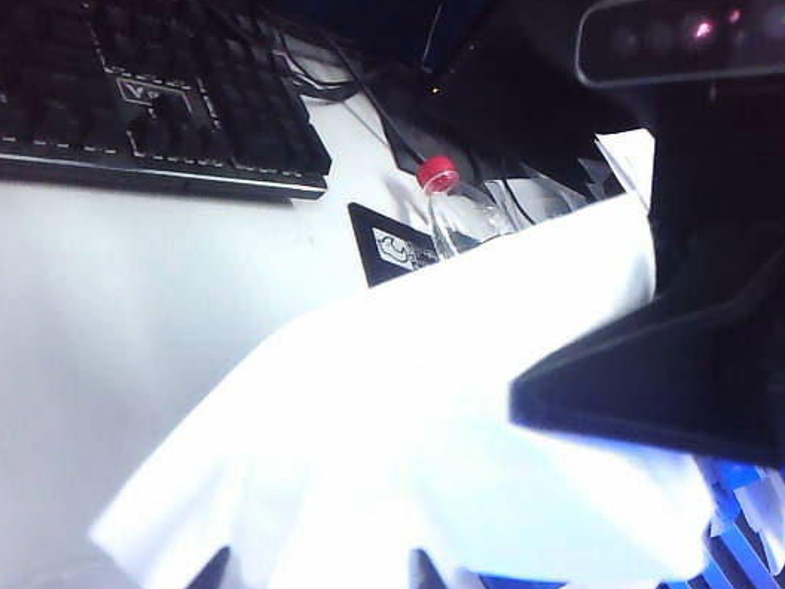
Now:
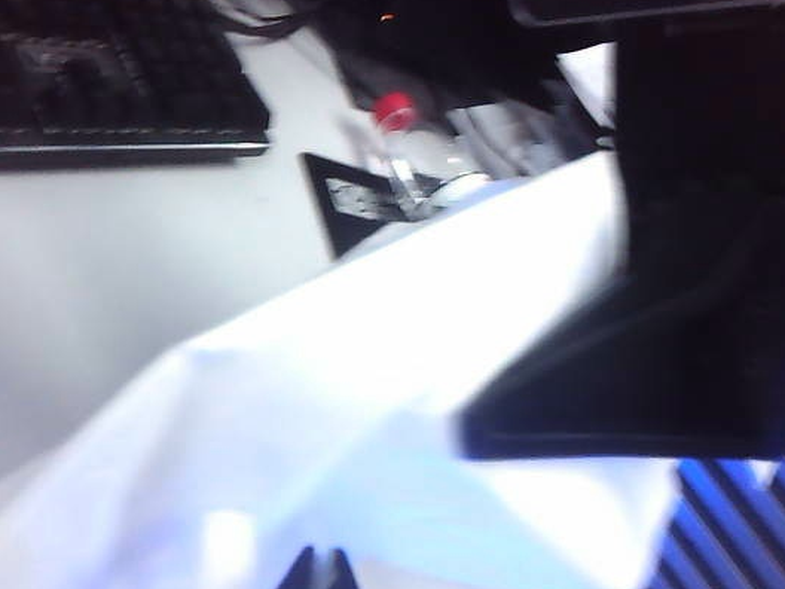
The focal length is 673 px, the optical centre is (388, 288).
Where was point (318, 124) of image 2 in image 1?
[367, 180]
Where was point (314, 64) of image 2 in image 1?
[366, 127]
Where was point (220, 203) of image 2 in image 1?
[277, 238]
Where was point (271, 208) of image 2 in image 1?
[321, 249]
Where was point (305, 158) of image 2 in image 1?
[355, 208]
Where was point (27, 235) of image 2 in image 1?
[107, 245]
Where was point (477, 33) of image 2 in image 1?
[519, 112]
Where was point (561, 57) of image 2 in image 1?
[600, 137]
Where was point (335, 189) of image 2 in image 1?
[380, 239]
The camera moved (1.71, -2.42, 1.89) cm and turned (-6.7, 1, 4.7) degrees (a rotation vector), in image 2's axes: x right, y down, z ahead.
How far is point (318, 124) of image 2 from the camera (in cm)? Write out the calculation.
Same point in image 1: (367, 180)
Lens distortion: small
With the camera's turn undone = (367, 180) rotated by (6.7, -1, -4.7) degrees = (342, 100)
Shift in x = 342 - 318 = 24 px
Pixels from centre = 342 - 388 = -46 px
Depth = (focal length * move right - pixels from centre * move ahead) / shift = (673 * 1.71 - (-46) * 1.89) / 24 = (1150.83 - (-86.94)) / 24 = 1237.77 / 24 = 51.6 cm
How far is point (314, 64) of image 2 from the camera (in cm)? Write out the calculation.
Same point in image 1: (366, 127)
Lens distortion: small
With the camera's turn undone = (366, 127) rotated by (6.7, -1, -4.7) degrees = (336, 44)
Shift in x = 336 - 314 = 22 px
Pixels from centre = 336 - 388 = -52 px
Depth = (focal length * move right - pixels from centre * move ahead) / shift = (673 * 1.71 - (-52) * 1.89) / 22 = (1150.83 - (-98.28)) / 22 = 1249.11 / 22 = 56.8 cm
